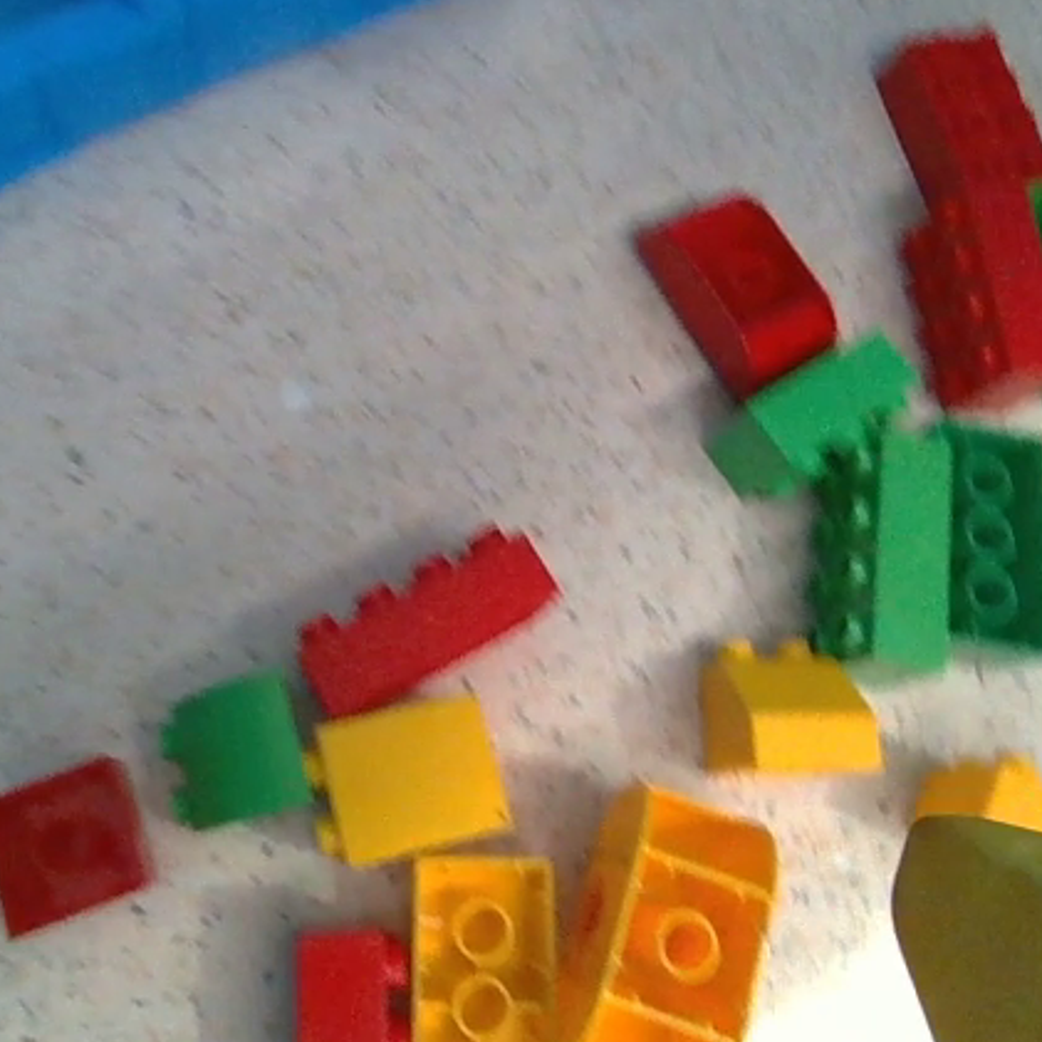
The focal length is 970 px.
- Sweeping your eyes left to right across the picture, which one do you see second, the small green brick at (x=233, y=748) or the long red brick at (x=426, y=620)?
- The long red brick.
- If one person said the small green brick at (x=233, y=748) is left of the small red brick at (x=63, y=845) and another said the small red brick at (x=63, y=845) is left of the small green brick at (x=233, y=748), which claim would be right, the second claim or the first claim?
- The second claim.
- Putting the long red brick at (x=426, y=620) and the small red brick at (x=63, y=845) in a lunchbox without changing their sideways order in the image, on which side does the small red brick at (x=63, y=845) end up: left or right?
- Left.
